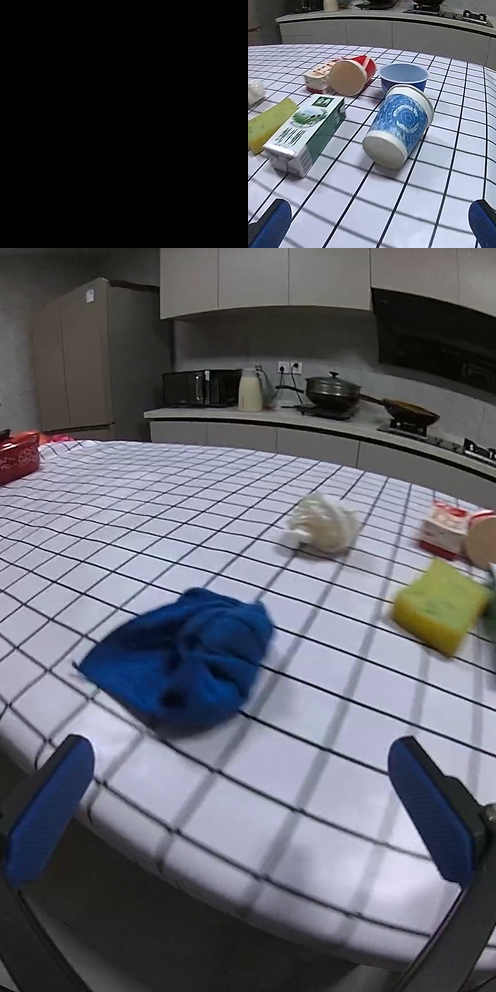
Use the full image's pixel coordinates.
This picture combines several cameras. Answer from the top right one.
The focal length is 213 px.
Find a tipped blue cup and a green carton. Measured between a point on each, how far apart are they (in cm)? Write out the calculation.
Tipped blue cup: at (399, 129), depth ≈ 22.5 cm
Green carton: at (304, 136), depth ≈ 23.9 cm
Gap across the image ≈ 10.9 cm
Depth gap = 23.9 − 22.5 = 1.4 cm
Total distance = √(gap across the image² + depth gap²) = √(10.9² + 1.4²) = 11.0 cm
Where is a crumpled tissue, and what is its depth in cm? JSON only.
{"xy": [250, 92], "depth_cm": 34.5}
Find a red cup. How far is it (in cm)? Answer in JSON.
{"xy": [353, 76], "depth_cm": 35.2}
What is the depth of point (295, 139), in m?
0.235
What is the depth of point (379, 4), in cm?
164.0
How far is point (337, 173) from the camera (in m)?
0.246
